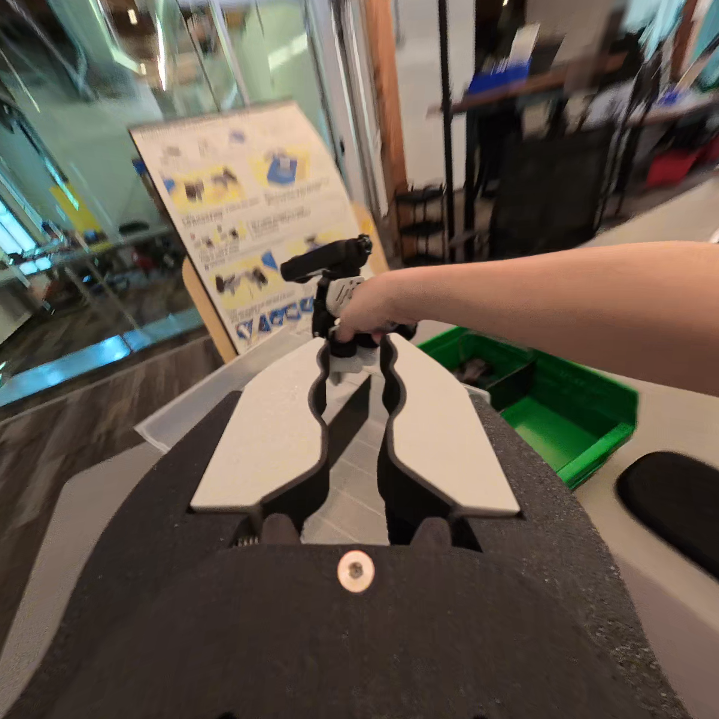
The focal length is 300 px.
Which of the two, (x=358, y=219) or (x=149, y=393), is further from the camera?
(x=149, y=393)

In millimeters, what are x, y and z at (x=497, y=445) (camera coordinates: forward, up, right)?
(77, -22, 35)

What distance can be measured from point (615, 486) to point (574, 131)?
1611 millimetres

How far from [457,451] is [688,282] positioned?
20.4cm

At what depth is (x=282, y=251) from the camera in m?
0.510

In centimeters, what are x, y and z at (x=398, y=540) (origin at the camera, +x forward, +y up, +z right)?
(38.5, -23.1, 5.0)

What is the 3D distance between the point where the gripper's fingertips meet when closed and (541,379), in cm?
47.5

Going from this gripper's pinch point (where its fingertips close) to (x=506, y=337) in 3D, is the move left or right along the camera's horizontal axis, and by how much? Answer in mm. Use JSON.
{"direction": "right", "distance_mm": 123}

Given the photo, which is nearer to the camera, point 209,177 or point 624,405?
point 624,405

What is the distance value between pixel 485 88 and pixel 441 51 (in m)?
0.582

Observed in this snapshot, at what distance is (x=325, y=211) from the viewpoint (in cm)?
52.7

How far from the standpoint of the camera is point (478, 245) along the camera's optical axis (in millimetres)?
3069

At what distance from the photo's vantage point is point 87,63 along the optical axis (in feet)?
13.815

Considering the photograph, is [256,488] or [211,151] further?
[211,151]

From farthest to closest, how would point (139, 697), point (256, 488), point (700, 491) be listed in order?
1. point (700, 491)
2. point (256, 488)
3. point (139, 697)

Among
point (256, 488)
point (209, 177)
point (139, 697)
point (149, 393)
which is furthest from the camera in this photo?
point (149, 393)

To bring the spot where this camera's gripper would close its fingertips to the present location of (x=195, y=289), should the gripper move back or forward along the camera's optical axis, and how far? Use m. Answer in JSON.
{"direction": "forward", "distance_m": 0.331}

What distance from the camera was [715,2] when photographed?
387.1 cm

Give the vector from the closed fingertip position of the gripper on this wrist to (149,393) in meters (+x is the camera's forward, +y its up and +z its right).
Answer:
(2.053, -0.252, -1.527)

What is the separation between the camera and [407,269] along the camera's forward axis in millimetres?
279

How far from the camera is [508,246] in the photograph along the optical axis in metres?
1.643

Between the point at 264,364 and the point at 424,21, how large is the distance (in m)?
5.962

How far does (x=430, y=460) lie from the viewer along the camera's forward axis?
0.073 m

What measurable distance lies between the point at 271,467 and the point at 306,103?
494.3 cm

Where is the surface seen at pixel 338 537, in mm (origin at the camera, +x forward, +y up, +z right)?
(412, -243, -28)

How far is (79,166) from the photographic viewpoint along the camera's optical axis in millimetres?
4684

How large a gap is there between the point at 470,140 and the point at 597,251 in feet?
8.831
